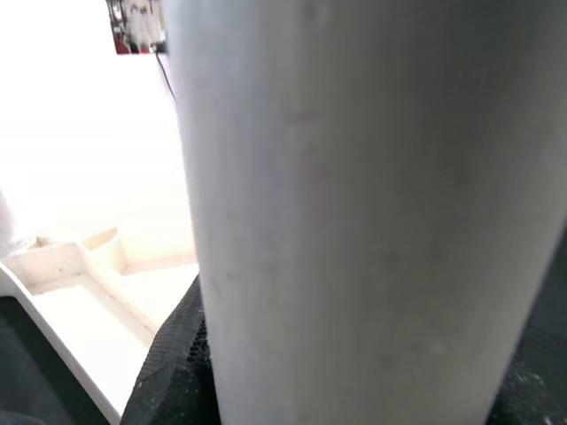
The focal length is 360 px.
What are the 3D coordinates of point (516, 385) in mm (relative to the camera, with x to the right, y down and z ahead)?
(39, 31, 62)

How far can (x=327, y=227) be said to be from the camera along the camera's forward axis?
42mm

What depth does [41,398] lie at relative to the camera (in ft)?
0.62

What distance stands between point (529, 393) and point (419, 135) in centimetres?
5.3

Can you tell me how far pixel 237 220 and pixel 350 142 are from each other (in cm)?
1.7

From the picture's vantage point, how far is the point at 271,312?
5.0 cm

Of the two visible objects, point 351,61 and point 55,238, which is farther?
point 55,238

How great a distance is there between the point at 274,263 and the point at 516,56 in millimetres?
35

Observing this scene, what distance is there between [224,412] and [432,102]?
5.7 cm

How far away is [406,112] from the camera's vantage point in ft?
0.12

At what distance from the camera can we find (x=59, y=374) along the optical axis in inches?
7.96

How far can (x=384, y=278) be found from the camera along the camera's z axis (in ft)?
0.15

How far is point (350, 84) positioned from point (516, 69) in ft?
0.06

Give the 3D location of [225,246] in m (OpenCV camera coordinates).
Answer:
(-0.009, 0.005, 0.049)

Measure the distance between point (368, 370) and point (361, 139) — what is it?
3.3cm

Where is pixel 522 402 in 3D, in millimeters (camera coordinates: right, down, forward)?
(39, 33, 60)

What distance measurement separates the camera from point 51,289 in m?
0.28

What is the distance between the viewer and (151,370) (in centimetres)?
6.1

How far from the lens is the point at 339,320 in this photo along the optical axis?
0.155 feet

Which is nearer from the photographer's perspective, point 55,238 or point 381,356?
point 381,356

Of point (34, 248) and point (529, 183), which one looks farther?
point (34, 248)
